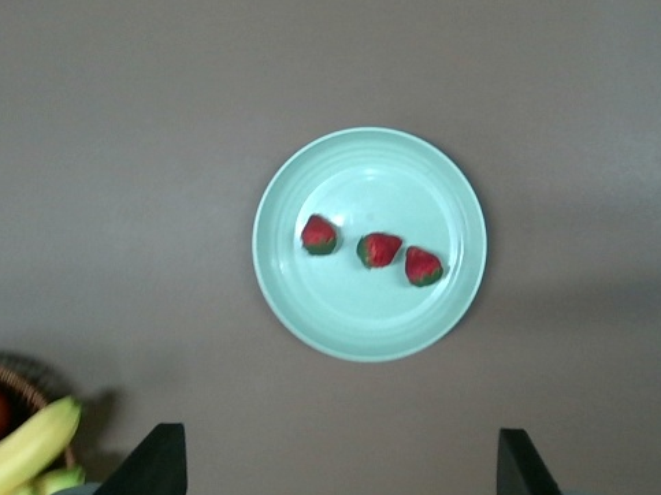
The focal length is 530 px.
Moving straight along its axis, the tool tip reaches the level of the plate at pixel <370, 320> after 0.310 m.
